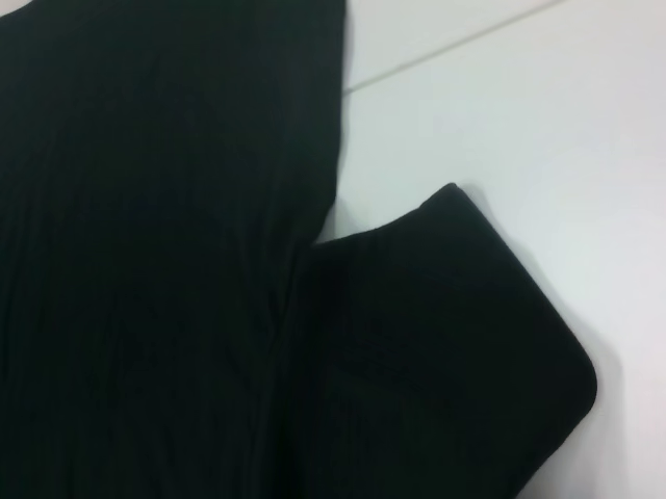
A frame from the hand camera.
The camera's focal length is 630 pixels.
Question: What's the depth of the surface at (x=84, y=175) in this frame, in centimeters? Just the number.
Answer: 45.1

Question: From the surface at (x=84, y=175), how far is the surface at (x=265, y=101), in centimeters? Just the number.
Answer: 15.4

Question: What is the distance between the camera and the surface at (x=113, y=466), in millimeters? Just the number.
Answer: 310

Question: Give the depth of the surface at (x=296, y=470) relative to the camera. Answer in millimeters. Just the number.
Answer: 265

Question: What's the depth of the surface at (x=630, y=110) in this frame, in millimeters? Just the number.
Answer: 264

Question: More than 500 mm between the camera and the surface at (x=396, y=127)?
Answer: Nope

